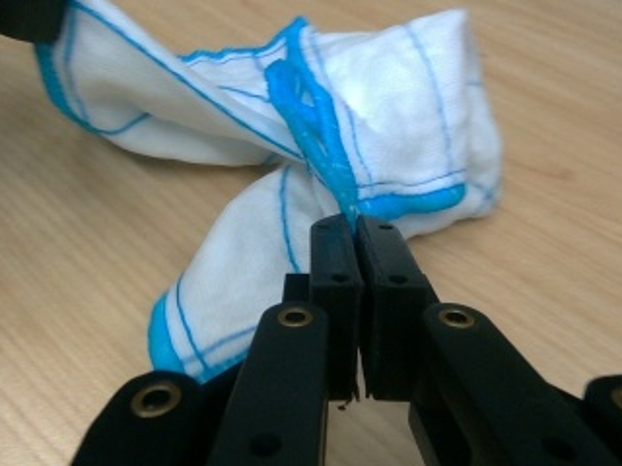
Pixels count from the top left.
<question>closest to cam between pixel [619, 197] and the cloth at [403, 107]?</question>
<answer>The cloth at [403, 107].</answer>
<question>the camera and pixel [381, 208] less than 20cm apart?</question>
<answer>Yes.</answer>
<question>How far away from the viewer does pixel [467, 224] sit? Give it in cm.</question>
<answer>~17.2cm.</answer>
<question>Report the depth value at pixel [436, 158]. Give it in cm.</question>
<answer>~11.8cm.</answer>
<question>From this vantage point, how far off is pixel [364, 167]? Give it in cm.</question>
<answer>~10.9cm.</answer>
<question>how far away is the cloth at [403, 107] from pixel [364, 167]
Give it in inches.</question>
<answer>~1.0in.</answer>
